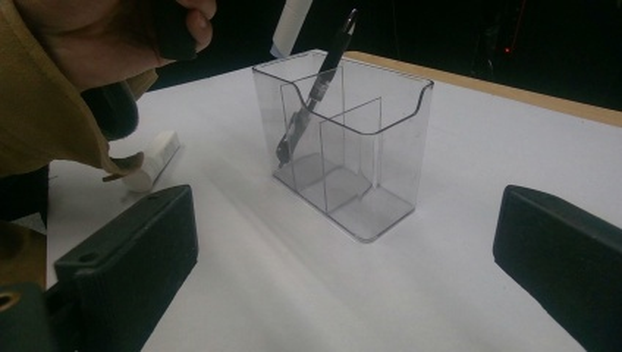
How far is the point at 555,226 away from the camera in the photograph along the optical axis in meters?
0.069

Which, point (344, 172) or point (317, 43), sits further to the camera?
point (317, 43)

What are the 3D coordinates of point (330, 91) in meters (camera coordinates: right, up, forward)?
(0.016, 0.068, 0.256)

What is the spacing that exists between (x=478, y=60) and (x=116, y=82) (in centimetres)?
202.9

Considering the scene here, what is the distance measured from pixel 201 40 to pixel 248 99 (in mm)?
276

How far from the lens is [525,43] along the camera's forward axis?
1799mm

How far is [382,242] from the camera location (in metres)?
0.227

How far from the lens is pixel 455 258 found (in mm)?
210

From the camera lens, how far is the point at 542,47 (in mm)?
1712

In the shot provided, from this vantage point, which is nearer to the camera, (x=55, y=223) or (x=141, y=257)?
(x=141, y=257)

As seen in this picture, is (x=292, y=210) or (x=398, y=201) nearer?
(x=398, y=201)

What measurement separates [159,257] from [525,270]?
0.285 ft

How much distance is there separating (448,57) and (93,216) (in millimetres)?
1764

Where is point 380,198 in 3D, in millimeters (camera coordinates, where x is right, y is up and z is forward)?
(46, -15, 209)

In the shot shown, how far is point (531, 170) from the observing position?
283mm

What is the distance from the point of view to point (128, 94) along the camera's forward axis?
9.65 inches

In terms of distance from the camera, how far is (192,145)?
0.368 m
